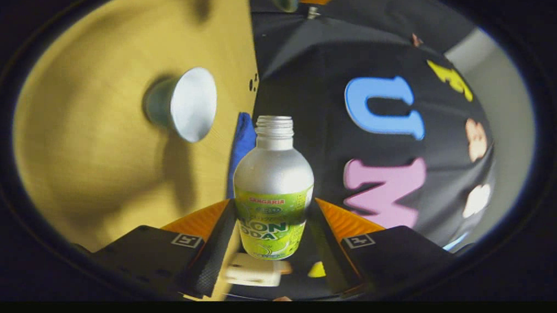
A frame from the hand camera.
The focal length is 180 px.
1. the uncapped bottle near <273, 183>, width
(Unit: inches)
About 2.2 inches, judging by the image.
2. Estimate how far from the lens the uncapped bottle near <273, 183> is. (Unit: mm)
It's roughly 113 millimetres from the lens.
